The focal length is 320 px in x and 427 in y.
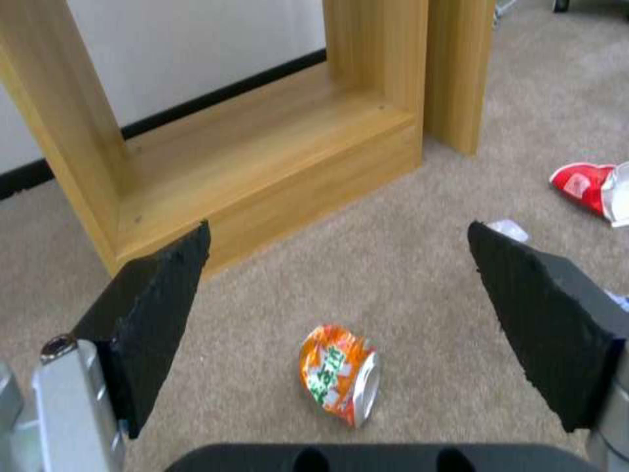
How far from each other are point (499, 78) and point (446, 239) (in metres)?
0.544

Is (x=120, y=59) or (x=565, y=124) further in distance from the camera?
(x=120, y=59)

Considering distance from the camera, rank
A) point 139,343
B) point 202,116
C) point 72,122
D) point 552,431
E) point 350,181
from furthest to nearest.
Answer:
point 202,116 → point 350,181 → point 72,122 → point 552,431 → point 139,343

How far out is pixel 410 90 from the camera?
57.9 centimetres

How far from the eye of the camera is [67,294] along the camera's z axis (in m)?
0.607

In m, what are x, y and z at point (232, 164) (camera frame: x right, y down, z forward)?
(-0.153, -0.098, 0.586)

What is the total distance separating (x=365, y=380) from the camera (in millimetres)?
334

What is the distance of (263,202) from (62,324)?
39.5cm

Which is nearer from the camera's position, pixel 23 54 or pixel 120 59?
pixel 23 54

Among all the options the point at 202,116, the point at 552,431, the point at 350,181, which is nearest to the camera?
the point at 552,431

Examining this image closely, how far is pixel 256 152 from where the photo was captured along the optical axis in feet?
1.973

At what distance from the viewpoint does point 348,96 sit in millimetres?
695

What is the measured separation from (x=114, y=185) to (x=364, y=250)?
455mm

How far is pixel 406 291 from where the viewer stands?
0.462m

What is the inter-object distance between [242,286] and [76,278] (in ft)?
1.238

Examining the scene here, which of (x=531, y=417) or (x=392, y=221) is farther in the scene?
(x=392, y=221)

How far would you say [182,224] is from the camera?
0.494 m

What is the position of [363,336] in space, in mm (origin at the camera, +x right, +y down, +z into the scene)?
(64, 102, 428)

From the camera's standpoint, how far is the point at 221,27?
946 mm

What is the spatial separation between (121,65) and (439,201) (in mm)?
881

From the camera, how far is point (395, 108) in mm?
623

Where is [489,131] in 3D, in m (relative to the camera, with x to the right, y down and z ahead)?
(0.380, -0.170, 0.690)

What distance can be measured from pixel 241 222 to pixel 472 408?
1.251 ft
